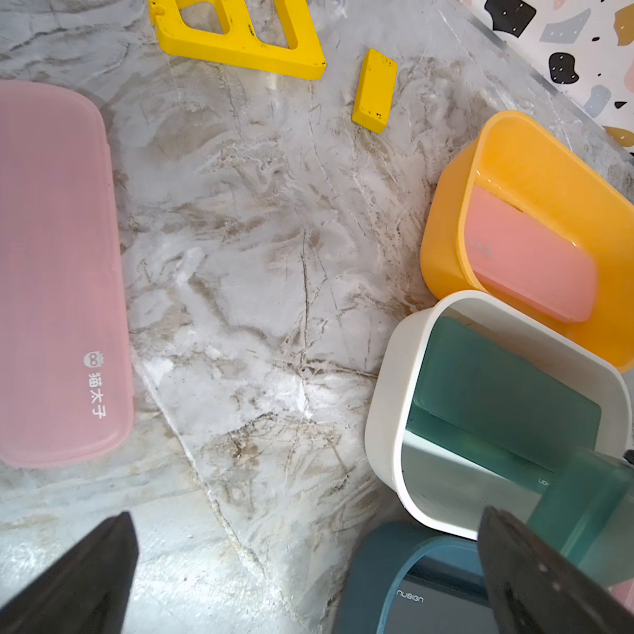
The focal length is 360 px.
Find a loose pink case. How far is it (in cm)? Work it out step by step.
Pixel: (42, 274)
Endpoints: (28, 82), (64, 464)
Size in the image = √((64 − 28)² + (464 − 82)²) = 384 px
Real size ≈ 21.7 cm
Distance = focal length × real size / size in the image = 360 × 21.7 / 384 = 20.3 cm
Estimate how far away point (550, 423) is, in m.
0.30
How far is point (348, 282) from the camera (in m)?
0.31
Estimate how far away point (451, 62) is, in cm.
36.7
